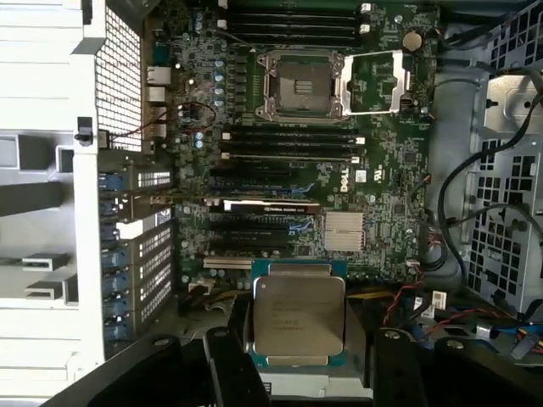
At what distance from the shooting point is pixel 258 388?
79mm

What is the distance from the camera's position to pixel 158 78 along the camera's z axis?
334 millimetres

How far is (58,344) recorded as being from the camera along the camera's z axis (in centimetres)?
43.3

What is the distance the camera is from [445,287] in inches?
15.59

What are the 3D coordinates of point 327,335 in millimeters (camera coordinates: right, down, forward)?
(26, 60, 157)

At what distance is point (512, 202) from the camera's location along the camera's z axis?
1.076ft

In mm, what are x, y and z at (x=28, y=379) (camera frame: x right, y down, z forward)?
(-322, 227, 439)

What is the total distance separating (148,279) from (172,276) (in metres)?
0.08

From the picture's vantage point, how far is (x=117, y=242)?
271 millimetres

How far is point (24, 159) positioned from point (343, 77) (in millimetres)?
356

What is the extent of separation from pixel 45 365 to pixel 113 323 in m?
0.27

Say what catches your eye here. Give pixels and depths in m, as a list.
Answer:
- cpu [299,315]: 0.157 m

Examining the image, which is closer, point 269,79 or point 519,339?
point 519,339

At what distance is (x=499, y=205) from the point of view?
31.8cm

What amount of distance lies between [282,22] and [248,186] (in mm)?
179

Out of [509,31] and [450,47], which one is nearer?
[509,31]

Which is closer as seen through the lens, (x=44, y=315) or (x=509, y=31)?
(x=509, y=31)

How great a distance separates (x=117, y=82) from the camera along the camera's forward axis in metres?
0.28
